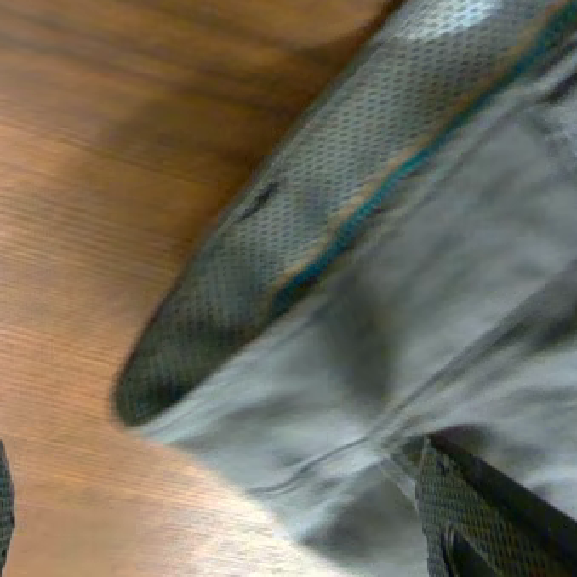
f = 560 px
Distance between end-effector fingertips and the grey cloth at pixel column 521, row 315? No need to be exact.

The grey cloth at pixel column 521, row 315 sits 8 cm from the gripper's fingertips.

